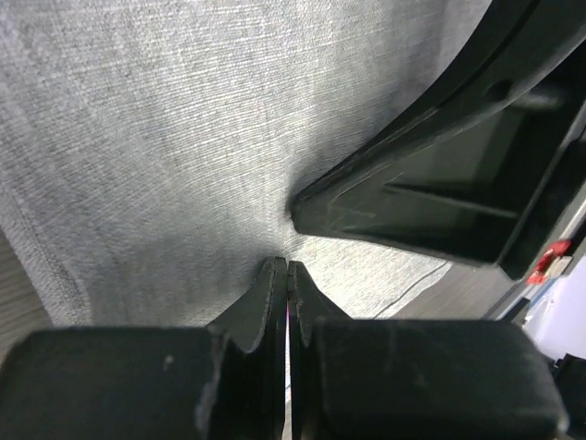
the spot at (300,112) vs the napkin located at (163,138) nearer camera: the napkin located at (163,138)
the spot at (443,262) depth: 27.1 centimeters
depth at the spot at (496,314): 45.1 centimeters
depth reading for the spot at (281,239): 14.8 centimeters
